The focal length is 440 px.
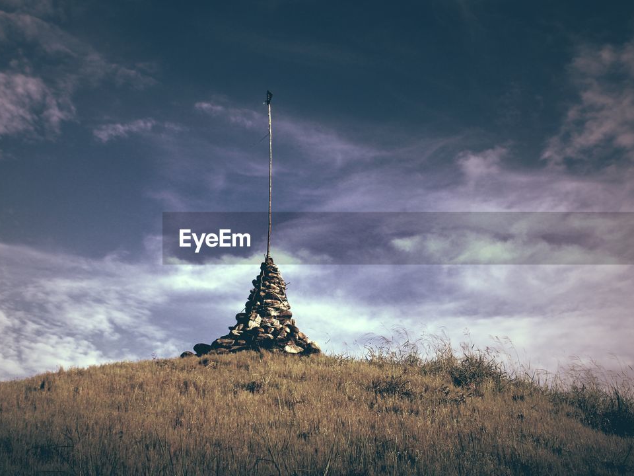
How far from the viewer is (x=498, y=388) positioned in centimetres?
1373

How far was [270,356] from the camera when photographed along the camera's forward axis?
17.6 m

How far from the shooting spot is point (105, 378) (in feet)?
44.4

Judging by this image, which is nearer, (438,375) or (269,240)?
(438,375)

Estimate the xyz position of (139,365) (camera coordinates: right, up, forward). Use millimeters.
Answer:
(-6801, -4956, 16379)

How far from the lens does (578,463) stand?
7665 millimetres

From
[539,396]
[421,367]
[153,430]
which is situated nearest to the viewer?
[153,430]

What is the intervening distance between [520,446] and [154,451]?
640 cm

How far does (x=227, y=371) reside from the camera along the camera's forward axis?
1509cm

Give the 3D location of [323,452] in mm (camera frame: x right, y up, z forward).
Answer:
(92, -3323, 6772)

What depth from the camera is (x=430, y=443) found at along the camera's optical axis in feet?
25.8

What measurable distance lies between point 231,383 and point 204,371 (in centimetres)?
248

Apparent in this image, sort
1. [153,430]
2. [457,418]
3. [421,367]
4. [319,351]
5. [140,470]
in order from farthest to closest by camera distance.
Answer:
[319,351]
[421,367]
[457,418]
[153,430]
[140,470]

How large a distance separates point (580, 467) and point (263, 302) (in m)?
15.1

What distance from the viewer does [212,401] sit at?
35.5ft

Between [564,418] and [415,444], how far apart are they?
5.40 metres

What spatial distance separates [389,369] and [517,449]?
7.42 meters

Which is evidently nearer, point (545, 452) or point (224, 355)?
point (545, 452)

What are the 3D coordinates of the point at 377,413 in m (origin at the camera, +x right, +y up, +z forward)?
(1.33, -3.99, 9.98)

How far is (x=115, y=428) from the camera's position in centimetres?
783

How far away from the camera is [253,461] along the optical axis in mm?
6330

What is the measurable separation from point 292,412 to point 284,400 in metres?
1.27
